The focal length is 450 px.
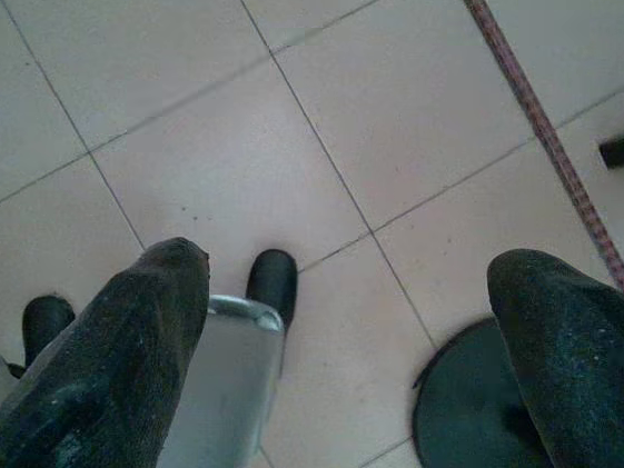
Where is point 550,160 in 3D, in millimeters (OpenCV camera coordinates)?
(370, -115, 692)

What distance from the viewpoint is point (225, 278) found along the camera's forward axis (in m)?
0.643

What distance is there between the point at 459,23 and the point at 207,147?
16.79 inches

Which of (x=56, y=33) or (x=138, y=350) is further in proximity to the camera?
(x=56, y=33)

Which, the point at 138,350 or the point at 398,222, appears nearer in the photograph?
the point at 138,350

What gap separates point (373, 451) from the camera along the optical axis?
2.180 ft

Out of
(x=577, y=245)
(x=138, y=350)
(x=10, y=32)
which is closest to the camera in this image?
(x=138, y=350)

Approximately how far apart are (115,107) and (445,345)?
599 millimetres

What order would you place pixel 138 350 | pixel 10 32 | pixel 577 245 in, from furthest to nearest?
pixel 577 245
pixel 10 32
pixel 138 350

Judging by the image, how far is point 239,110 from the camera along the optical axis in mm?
643

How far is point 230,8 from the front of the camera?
640mm

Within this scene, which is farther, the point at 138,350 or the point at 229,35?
the point at 229,35

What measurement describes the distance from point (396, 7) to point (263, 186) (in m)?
0.337

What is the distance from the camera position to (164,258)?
3.38 inches

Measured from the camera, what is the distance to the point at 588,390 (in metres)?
0.067

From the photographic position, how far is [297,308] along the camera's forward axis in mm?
655

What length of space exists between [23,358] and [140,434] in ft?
2.241

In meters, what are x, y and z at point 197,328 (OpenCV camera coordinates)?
(-0.024, 0.020, 0.093)

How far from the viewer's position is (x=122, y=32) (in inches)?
24.63

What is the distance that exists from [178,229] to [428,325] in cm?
39.9

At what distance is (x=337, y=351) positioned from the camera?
2.162 ft

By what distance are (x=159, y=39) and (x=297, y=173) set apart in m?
0.277

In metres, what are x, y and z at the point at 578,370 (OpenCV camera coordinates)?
(0.042, 0.021, 0.069)
